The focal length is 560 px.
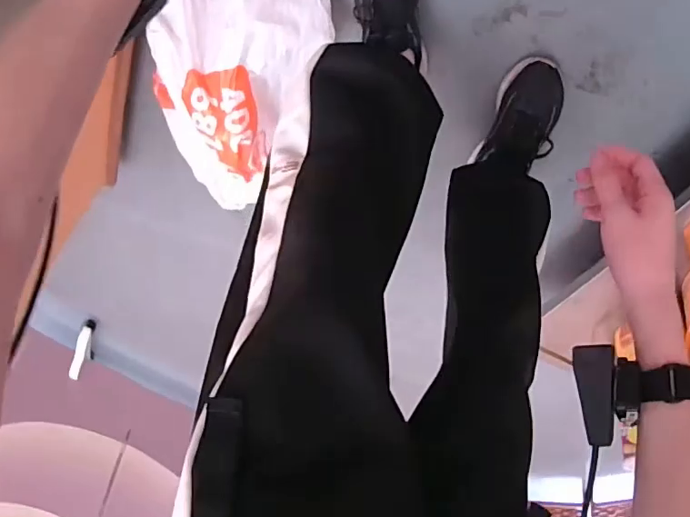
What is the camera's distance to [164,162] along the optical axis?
3.787 feet

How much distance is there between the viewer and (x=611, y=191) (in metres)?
0.388

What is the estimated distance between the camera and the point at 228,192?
99.2 cm

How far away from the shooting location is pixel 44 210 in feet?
0.804

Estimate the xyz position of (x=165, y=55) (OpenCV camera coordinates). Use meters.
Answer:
(-0.266, -0.294, 0.749)

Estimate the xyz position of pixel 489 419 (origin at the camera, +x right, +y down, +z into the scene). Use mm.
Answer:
(127, 144, 472)

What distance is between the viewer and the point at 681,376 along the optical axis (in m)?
0.325

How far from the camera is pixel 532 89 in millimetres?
772

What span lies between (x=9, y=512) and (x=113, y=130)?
45.89 inches

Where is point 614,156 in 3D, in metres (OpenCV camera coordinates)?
(0.219, -0.086, 0.416)

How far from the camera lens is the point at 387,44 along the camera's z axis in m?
0.689

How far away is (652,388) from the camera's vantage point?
325 mm

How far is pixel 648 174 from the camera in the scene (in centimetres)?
38.6
